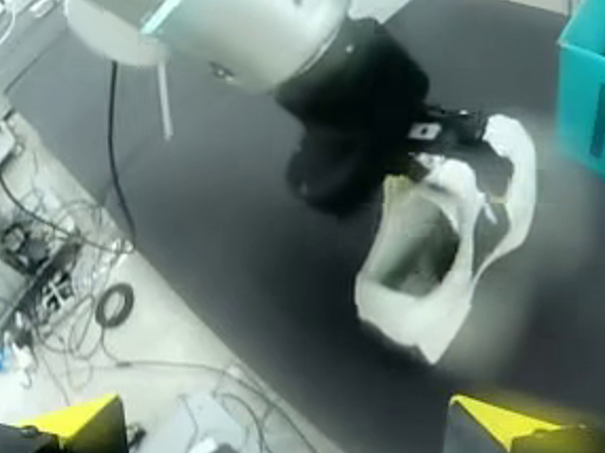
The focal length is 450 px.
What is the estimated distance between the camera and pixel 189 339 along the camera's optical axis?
144.4 cm

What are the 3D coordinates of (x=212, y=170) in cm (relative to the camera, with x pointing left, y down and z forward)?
(13.5, -8.5, 65.9)

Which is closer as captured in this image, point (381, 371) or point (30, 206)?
point (381, 371)

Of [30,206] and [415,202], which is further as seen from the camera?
[30,206]

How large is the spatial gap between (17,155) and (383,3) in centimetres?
317.8

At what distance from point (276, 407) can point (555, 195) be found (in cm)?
92.2

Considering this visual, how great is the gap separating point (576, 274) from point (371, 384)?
0.770 ft

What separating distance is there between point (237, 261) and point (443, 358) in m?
0.28

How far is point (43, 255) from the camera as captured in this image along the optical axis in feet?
6.25

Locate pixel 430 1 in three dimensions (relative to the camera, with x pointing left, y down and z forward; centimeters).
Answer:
(-23.3, -40.9, 71.4)

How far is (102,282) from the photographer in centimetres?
175.6

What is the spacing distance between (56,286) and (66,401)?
56.3 cm

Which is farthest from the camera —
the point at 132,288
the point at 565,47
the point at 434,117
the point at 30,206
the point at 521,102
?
the point at 30,206

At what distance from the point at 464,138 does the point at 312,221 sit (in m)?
0.29

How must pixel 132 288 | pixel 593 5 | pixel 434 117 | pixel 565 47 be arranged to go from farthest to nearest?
pixel 132 288 > pixel 593 5 > pixel 565 47 > pixel 434 117

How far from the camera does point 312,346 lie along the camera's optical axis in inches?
17.79

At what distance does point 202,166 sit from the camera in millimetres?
675

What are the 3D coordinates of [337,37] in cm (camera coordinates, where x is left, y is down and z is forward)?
(-1.9, -10.4, 23.0)

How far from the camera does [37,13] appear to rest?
212.0cm

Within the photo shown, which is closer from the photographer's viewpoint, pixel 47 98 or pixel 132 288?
pixel 47 98

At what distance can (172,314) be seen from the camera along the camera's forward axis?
1.53 metres

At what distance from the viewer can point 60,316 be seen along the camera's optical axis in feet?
5.72

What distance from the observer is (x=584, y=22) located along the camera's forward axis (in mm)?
383
